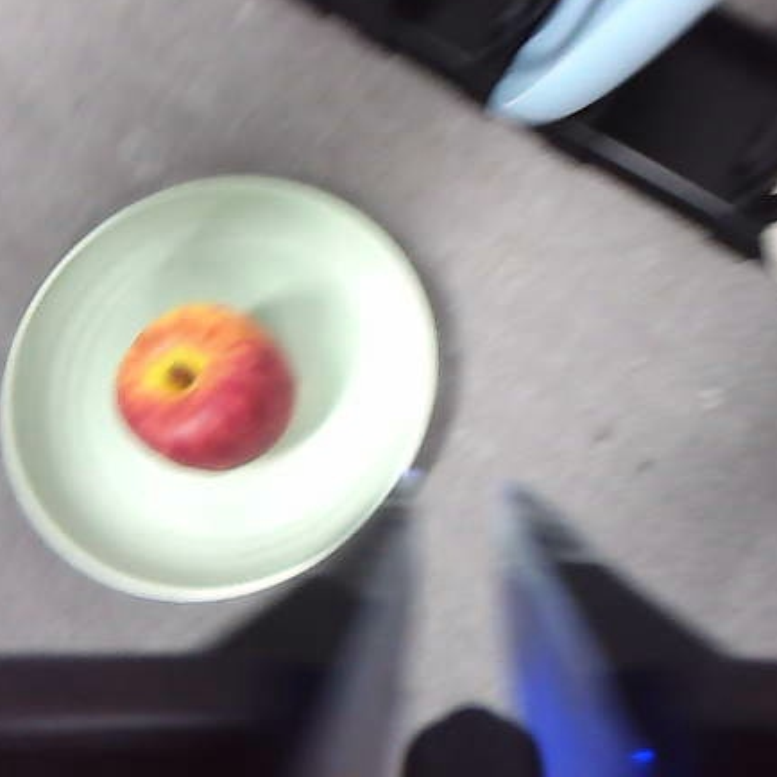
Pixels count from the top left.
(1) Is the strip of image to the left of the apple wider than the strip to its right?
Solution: no
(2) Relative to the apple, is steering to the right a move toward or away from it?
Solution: away from
